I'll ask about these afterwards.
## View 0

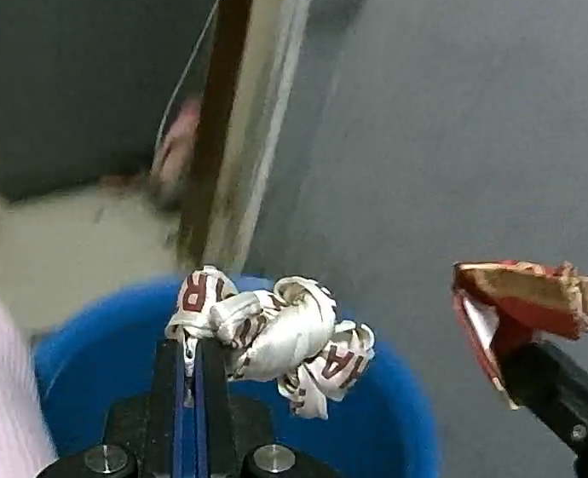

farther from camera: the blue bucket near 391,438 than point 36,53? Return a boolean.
False
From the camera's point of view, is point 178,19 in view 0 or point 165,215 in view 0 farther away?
Point 165,215 in view 0
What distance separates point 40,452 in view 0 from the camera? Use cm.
17.7cm
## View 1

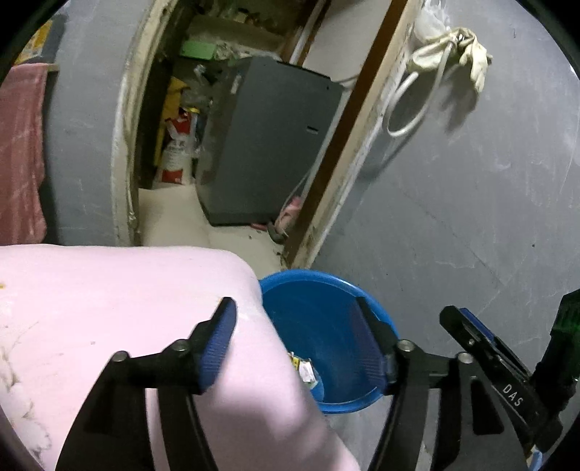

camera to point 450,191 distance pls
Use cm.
53.0cm
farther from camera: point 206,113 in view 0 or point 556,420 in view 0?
Point 206,113 in view 0
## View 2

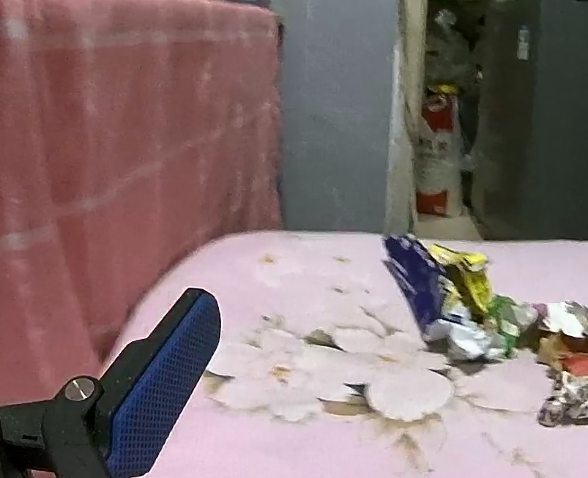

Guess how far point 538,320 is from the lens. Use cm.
27.3cm
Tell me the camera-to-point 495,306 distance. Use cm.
29.2cm
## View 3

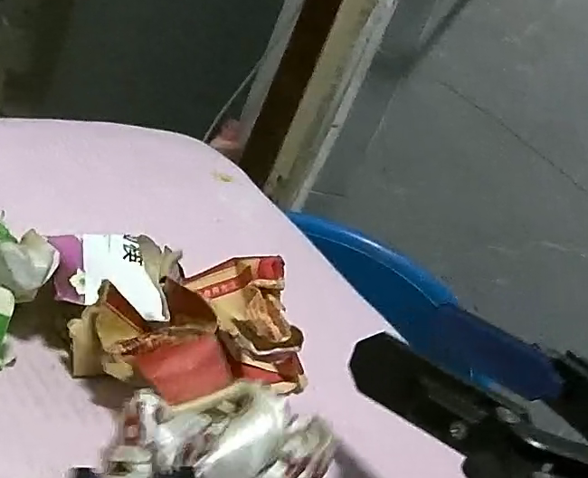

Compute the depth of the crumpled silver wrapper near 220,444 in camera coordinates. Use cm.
12.3cm
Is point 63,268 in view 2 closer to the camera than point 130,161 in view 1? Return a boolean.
True
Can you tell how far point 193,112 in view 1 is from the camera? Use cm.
115.8cm
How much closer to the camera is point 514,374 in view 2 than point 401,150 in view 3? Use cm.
74.0cm
